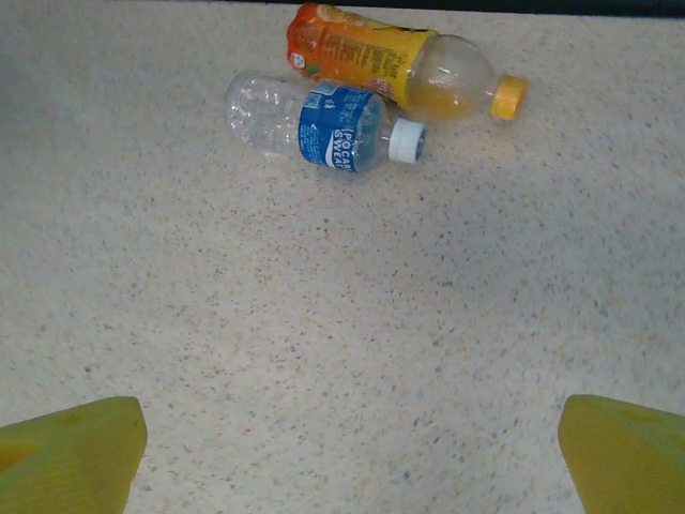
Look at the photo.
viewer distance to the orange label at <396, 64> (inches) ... 12.6
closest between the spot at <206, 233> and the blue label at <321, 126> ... blue label at <321, 126>
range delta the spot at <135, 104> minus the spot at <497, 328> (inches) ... 6.4
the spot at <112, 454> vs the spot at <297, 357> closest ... spot at <112, 454>
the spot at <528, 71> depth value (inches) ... 14.3
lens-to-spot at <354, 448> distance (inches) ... 10.5
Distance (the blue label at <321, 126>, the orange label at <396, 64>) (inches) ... 3.1
